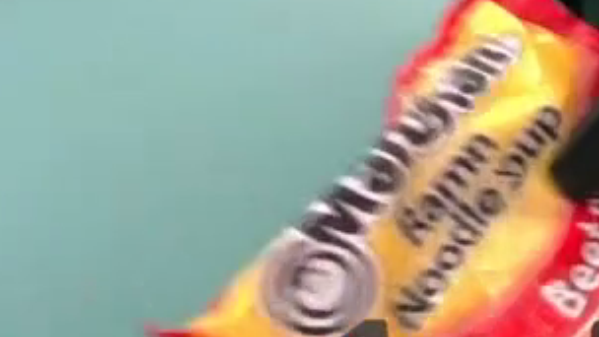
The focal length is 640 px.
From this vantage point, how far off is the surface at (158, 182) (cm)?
It's roughly 19.4 cm from the lens.
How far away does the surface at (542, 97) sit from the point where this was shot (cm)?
That's 14.0 cm.
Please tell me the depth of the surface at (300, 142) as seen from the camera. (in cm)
Depth: 21.3 cm.
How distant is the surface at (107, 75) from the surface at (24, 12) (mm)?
Around 44 mm.
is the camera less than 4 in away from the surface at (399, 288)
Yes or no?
No
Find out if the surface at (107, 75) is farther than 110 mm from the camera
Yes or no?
Yes
